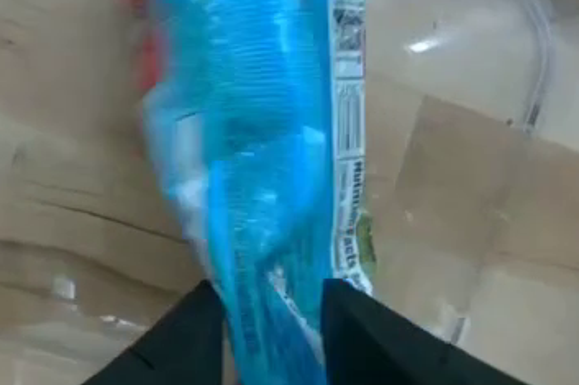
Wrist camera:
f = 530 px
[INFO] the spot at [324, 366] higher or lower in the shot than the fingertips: lower
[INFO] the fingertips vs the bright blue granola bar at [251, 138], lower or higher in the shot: lower
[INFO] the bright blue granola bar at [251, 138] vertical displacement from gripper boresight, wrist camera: up by 3.5 centimetres
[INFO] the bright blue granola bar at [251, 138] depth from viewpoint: 10.2 centimetres
